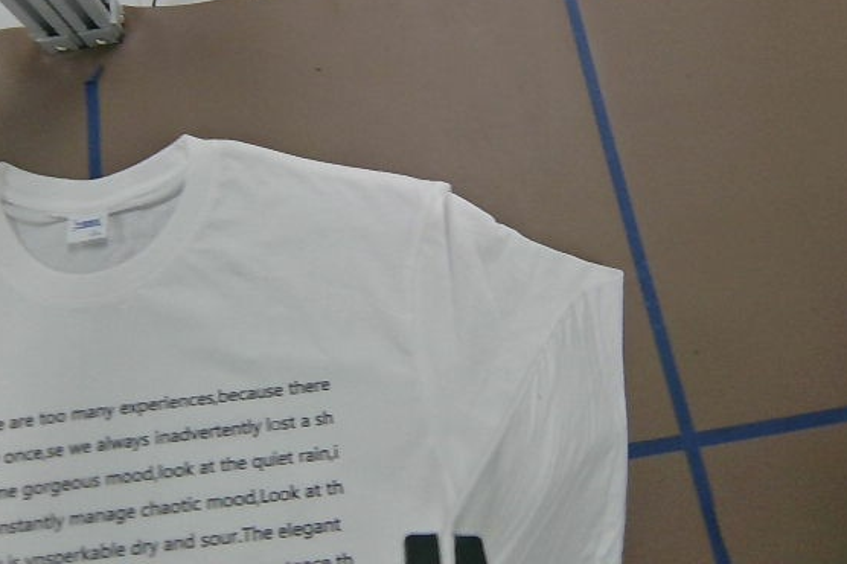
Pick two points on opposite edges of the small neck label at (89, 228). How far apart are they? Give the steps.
Real size: about 3.0 cm
Opposite edges: (67, 231), (107, 226)
Apparent size = sqrt((107 - 67)^2 + (231 - 226)^2) = 40 px
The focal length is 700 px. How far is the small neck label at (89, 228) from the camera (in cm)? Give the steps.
Distance = focal length * real size / apparent size = 700 * 3.0 / 40 = 52.5 cm
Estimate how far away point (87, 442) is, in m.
0.49
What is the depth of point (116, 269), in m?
0.53
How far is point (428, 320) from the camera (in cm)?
50.9
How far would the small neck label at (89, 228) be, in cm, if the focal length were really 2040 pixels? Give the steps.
Distance = focal length * real size / apparent size = 2040 * 3.0 / 40 = 153.0 cm
